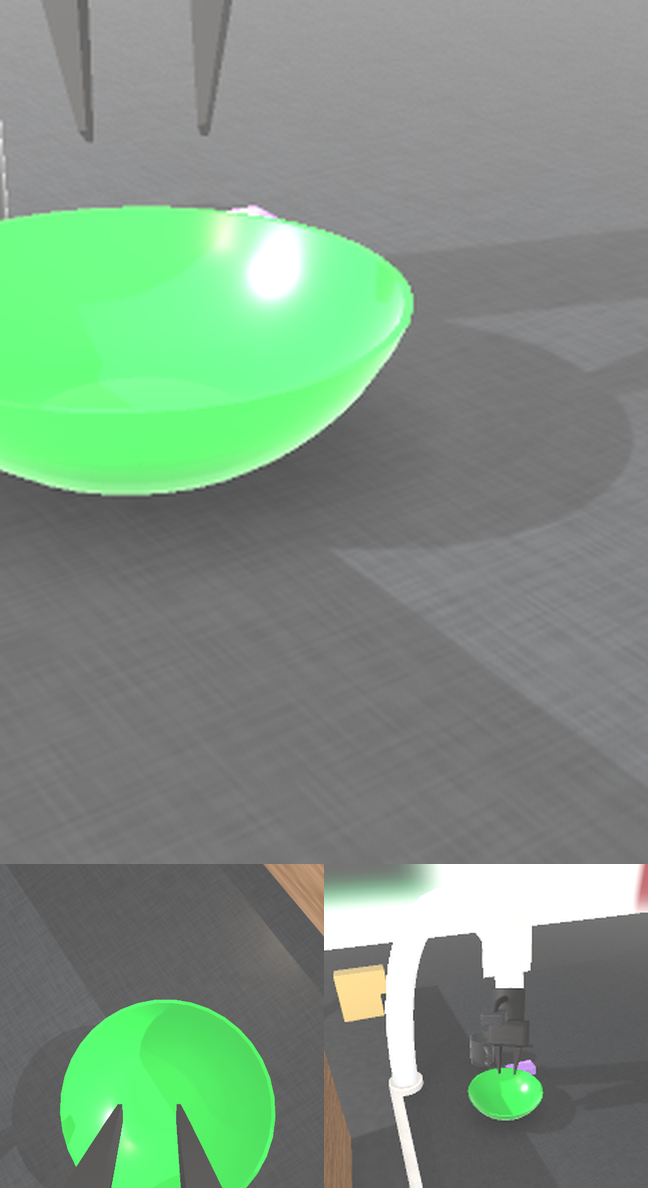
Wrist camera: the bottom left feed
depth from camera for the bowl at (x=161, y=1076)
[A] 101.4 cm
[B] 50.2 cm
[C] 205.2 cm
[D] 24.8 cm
[D] 24.8 cm
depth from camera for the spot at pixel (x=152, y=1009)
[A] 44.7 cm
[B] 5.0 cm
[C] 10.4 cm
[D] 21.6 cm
[D] 21.6 cm
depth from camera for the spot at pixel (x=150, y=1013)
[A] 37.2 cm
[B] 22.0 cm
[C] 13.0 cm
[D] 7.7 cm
[B] 22.0 cm
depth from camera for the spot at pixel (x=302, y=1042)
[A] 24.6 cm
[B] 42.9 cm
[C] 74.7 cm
[A] 24.6 cm
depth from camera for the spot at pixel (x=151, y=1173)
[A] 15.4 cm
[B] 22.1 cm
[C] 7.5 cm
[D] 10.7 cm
[B] 22.1 cm
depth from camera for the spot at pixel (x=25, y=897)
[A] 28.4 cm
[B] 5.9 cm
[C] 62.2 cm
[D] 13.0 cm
[A] 28.4 cm
